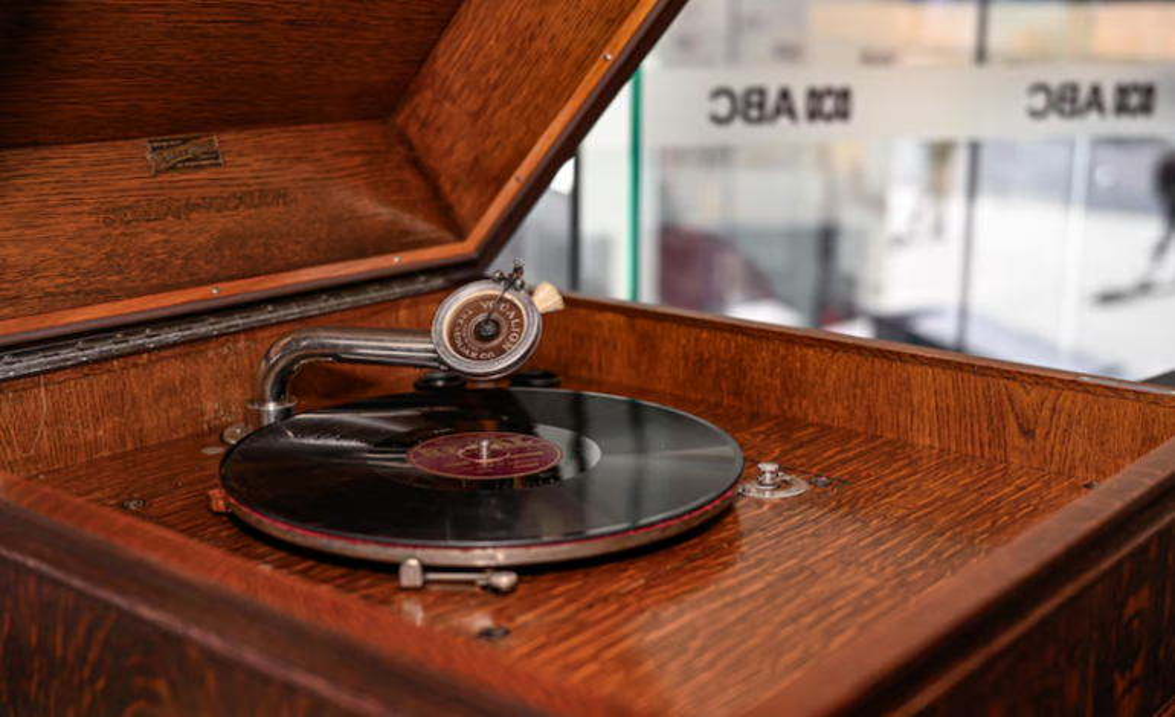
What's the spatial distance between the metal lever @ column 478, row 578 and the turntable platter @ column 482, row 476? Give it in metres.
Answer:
0.102
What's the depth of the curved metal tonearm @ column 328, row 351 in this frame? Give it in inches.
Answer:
41.3
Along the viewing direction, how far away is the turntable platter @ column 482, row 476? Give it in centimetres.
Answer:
96.1
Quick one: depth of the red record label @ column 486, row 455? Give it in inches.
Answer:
38.9
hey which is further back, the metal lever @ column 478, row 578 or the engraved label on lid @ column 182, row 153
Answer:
engraved label on lid
